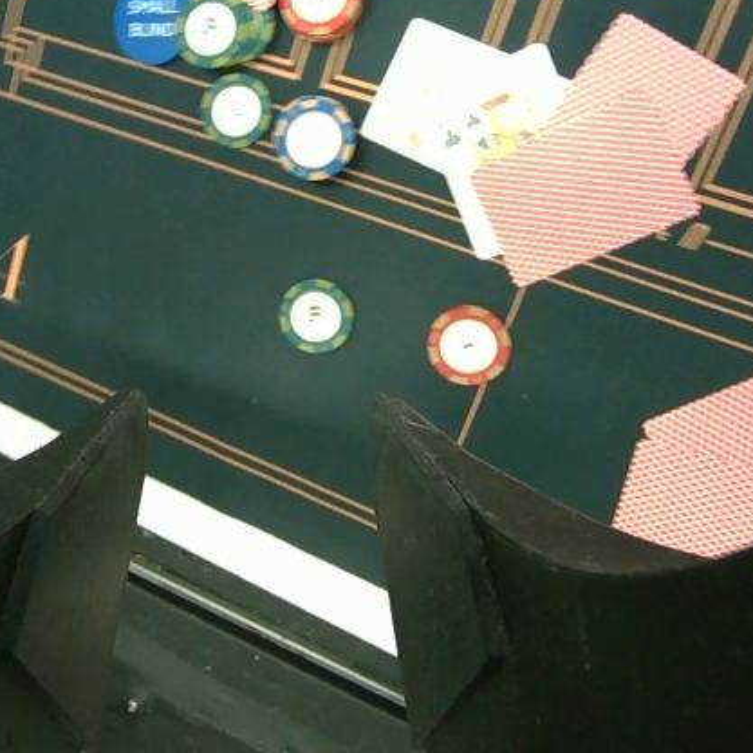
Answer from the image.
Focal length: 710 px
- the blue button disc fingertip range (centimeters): 31
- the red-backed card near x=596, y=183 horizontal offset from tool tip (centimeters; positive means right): 16
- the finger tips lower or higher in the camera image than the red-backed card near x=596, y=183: lower
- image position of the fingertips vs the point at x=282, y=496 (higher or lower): higher
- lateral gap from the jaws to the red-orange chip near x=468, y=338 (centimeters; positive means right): 10
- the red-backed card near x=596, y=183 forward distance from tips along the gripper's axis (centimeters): 18
